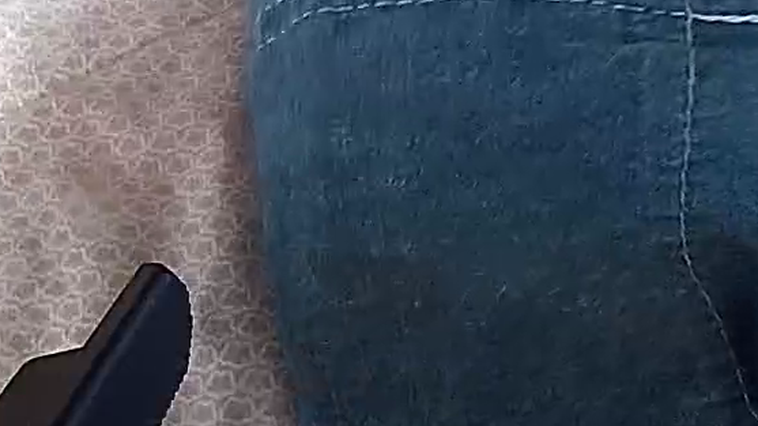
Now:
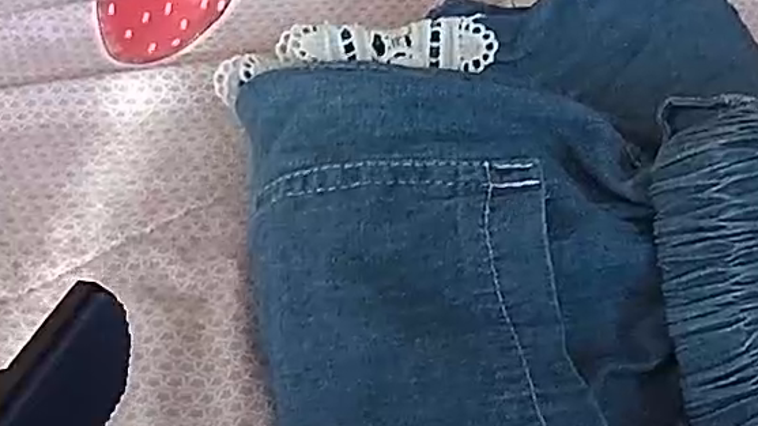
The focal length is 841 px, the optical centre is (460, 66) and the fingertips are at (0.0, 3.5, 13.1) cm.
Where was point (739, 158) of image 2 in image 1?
out of view
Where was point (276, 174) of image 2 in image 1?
out of view
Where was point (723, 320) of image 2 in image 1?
out of view
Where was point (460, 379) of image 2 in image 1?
[652, 377]
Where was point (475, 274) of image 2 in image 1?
[656, 183]
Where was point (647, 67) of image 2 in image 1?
out of view
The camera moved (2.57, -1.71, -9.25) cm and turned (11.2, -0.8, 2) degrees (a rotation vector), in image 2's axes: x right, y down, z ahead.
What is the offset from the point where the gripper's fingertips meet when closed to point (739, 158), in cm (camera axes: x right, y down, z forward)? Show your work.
Match in image 1: out of view, so can't triangulate
Depth: about 19.5 cm
Right of the camera: about 6.8 cm
Down from the camera: about 2.2 cm
Offset = (right, down, depth) - fingertips = (6.8, 2.2, 19.5) - (0.0, 3.5, 13.1) = (6.8, -1.3, 6.4) cm
Between the fingers? no
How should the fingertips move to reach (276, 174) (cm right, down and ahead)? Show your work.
Match in image 1: out of view, so can't triangulate
Depth: about 21.7 cm
Right of the camera = (x - centre x) * depth / focal length = (276 - 460) * 21.7 / 841 = -4.7 cm
Down from the camera = (y - centre y) * depth / focal length = (174 - 66) * 21.7 / 841 = 2.8 cm
Offset = (right, down, depth) - fingertips = (-4.7, 2.8, 21.7) - (0.0, 3.5, 13.1) = (-4.7, -0.7, 8.6) cm
Between the fingers? no
